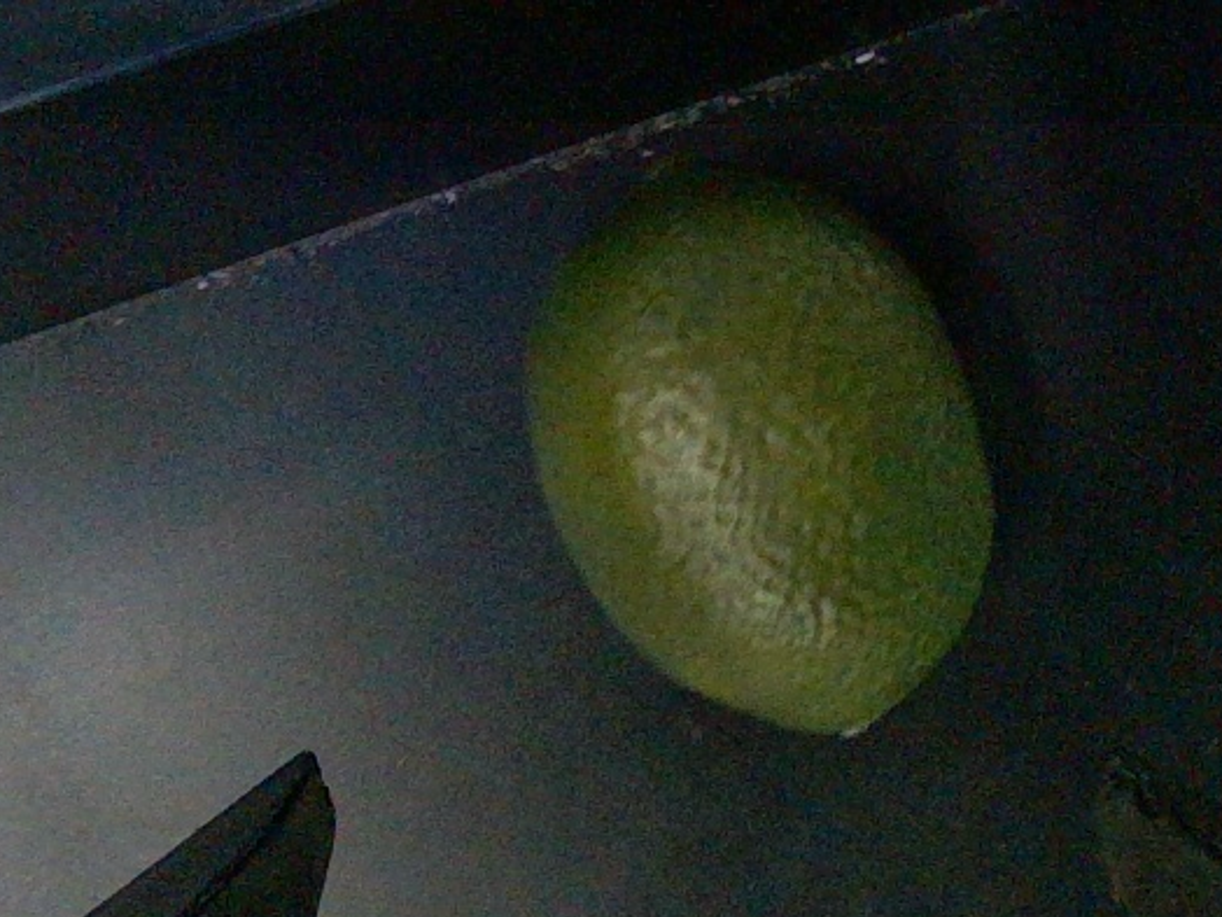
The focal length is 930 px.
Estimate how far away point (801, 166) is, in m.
0.16
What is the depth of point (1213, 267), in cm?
16.8
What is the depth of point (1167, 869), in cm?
8.7
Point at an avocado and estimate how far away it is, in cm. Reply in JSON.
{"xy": [759, 456], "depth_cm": 11.4}
